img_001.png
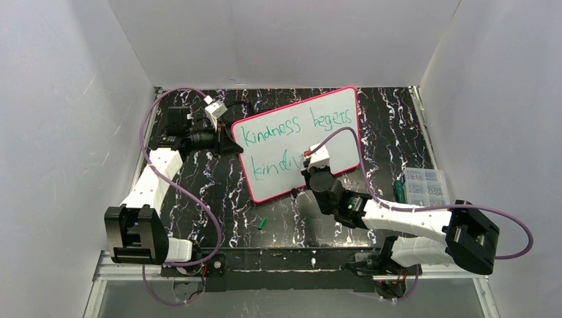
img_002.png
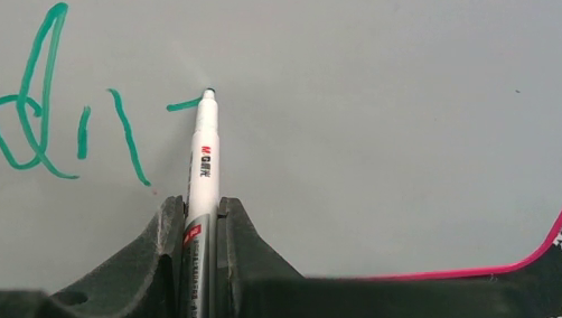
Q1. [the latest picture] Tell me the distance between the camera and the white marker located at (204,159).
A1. 16cm

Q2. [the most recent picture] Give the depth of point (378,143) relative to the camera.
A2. 23cm

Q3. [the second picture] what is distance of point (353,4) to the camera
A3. 19cm

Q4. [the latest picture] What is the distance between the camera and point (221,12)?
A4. 18cm

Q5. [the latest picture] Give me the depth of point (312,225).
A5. 25cm

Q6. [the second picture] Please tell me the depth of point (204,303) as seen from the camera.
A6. 10cm

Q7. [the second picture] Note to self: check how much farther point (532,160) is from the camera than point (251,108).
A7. 6cm

